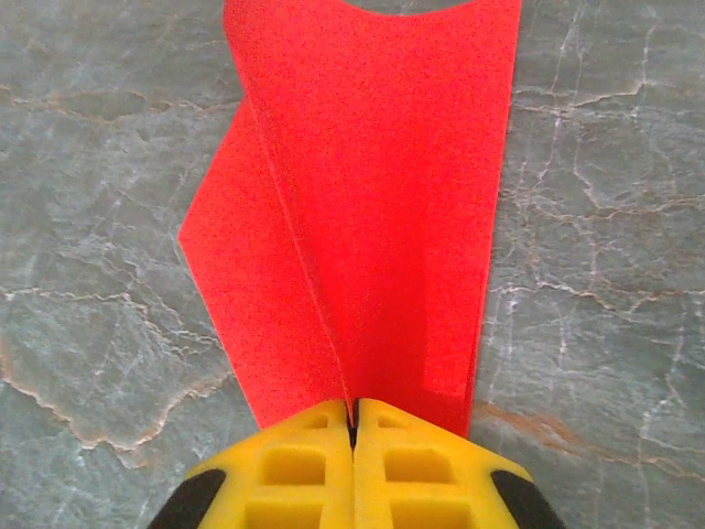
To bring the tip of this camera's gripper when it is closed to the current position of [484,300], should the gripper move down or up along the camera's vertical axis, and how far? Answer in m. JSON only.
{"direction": "up", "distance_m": 0.026}

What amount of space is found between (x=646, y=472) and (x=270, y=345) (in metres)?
0.09

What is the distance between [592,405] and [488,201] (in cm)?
5.4

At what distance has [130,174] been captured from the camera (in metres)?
0.16

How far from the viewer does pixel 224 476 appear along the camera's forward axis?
6.3cm

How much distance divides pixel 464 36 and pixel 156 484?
0.15 m

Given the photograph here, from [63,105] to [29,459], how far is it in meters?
0.15

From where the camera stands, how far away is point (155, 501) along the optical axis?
0.340 ft

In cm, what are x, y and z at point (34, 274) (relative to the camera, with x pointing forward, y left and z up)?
(14.9, 11.3, -0.5)

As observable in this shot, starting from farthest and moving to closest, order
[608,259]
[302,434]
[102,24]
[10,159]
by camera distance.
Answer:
1. [102,24]
2. [10,159]
3. [608,259]
4. [302,434]

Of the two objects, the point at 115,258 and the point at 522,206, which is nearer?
the point at 522,206

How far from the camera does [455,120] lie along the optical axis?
12.4 cm

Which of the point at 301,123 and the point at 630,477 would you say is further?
the point at 301,123

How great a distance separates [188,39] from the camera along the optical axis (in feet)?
0.61

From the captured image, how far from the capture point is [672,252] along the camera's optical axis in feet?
0.32

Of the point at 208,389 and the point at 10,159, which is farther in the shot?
the point at 10,159

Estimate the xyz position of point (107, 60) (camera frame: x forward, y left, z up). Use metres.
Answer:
(0.196, 0.115, 0.092)

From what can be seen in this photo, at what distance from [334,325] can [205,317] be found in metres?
0.04

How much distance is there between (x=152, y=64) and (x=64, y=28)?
3.16 inches

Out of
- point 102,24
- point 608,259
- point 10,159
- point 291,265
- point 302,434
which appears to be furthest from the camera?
point 102,24

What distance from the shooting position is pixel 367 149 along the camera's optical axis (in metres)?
0.13

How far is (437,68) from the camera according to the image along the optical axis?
132 mm

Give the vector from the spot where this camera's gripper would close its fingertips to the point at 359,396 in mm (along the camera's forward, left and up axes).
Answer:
(9, 0, 3)

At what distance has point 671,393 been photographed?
85 mm

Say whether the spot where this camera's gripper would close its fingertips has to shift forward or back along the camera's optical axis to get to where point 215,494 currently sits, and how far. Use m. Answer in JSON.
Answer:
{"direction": "back", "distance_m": 0.034}

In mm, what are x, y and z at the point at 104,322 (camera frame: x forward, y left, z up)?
(132, 78, -19)

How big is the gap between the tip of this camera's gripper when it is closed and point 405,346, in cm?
2.1
